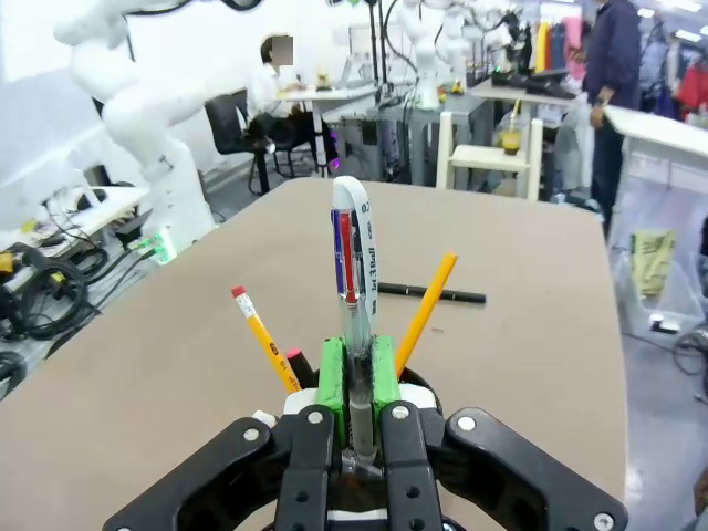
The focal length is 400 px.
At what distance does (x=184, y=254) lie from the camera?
571mm

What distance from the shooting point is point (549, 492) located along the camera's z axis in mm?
69

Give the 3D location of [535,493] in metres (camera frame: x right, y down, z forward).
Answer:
(0.039, 0.048, 0.072)

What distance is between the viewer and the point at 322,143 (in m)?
2.299

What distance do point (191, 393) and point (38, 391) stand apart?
210 millimetres

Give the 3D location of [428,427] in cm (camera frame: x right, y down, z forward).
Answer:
(2.0, 4.1, 10.0)

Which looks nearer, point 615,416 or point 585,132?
point 615,416

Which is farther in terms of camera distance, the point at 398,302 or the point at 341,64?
the point at 341,64

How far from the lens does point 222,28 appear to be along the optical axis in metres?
2.738

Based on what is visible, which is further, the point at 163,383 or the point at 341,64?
the point at 341,64

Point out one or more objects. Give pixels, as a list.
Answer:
- white-silver pen [350, 249]
- orange pencil [426, 309]
- red eraser [238, 292]

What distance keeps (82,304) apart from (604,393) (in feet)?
2.866

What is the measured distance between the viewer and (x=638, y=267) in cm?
167.5

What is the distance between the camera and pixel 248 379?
355 mm

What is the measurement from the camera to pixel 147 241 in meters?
0.800

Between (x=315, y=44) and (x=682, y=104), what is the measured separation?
177.12 inches

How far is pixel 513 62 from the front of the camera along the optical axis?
7.556 feet

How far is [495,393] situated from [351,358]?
23.1 centimetres
